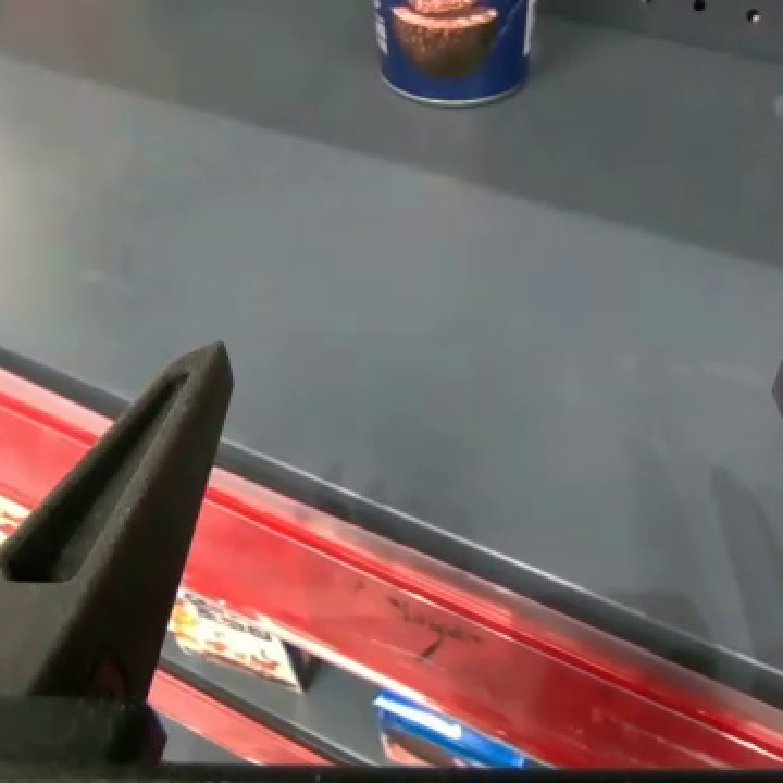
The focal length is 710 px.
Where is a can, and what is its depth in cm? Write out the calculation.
Pixel: (453, 42)
Opposite edges: (381, 53), (529, 53)
Size in pixels = 529 − 381 = 148 px
Actual size ≈ 6.2 cm
Distance from the camera = focal length × actual size / size in pixels = 710 × 6.2 / 148 = 29.7 cm
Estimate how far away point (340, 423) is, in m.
0.195
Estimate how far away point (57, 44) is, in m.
0.309
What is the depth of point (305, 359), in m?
0.208
